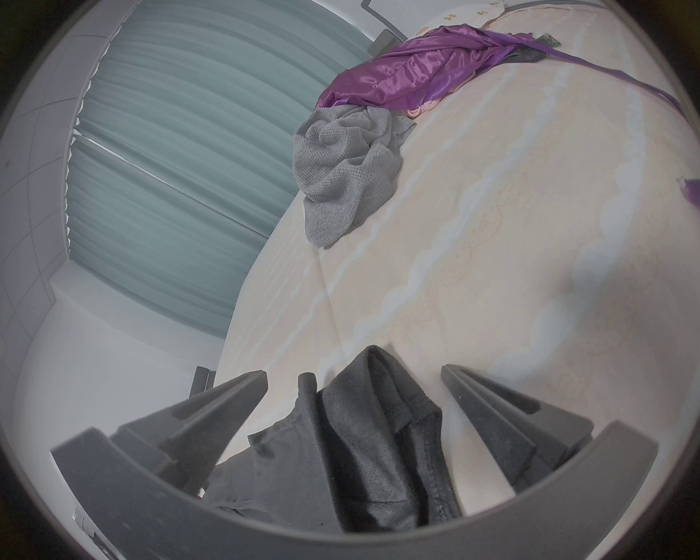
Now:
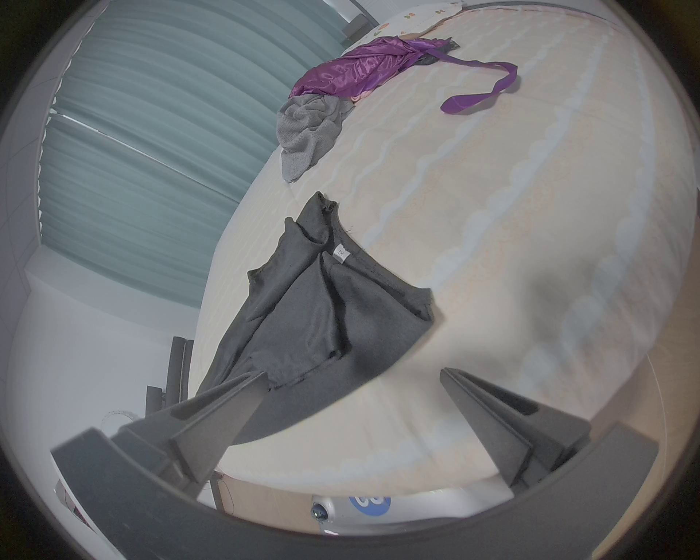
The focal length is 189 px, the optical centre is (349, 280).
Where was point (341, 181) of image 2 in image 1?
[449, 320]
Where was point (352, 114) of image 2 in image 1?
[417, 136]
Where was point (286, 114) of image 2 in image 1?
[307, 136]
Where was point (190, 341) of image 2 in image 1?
[213, 372]
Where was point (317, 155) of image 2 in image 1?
[365, 210]
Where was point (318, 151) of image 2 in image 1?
[366, 202]
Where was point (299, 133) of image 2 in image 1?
[332, 170]
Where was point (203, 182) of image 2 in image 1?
[229, 215]
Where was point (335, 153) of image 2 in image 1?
[406, 212]
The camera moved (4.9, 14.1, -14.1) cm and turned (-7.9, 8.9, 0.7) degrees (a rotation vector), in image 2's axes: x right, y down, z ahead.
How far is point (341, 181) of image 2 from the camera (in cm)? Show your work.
In image 1: (449, 320)
Lens distortion: too large to triangulate
Estimated depth ≈ 24.0 cm
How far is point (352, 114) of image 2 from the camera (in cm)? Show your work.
In image 1: (417, 136)
Lens distortion: too large to triangulate
Estimated depth ≈ 32.8 cm
